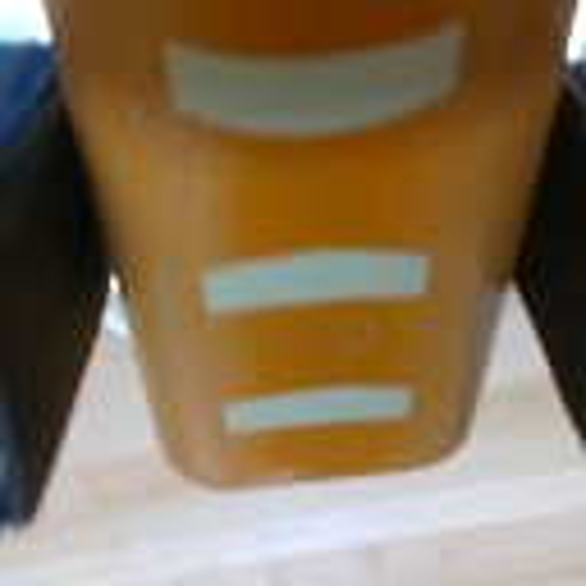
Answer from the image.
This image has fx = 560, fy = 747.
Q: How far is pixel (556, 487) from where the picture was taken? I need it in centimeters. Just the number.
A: 38.2
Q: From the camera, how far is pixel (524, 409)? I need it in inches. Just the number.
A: 13.9
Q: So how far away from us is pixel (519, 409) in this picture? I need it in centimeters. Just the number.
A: 35.2
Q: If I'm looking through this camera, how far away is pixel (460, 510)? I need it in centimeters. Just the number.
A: 40.0
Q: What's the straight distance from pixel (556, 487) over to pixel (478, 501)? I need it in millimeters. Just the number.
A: 50
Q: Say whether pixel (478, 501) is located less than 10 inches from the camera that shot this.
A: no
